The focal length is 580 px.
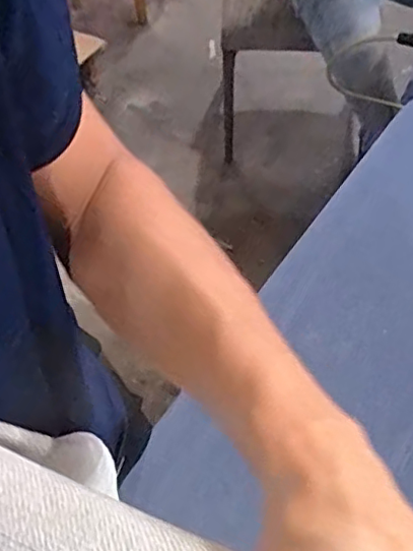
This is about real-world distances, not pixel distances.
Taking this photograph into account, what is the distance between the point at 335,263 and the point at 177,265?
0.58 meters

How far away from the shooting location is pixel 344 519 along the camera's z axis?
0.19 metres

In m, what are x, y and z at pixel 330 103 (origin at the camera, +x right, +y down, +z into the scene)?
(0.420, -0.547, 2.041)

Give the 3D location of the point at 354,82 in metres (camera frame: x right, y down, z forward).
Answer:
(0.381, -0.467, 1.557)

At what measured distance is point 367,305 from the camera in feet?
2.68

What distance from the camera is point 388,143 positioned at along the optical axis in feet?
3.18

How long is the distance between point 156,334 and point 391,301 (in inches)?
22.74

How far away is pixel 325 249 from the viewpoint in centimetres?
88.0

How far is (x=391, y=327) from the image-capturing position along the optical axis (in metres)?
0.79

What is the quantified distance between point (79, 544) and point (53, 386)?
0.17 meters

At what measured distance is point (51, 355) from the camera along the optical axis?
36.7 cm

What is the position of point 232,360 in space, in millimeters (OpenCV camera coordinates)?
(13, 40, 264)

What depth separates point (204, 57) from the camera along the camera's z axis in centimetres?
250.4

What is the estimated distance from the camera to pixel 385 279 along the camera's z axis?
2.763 ft

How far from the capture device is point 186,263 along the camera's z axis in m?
0.32
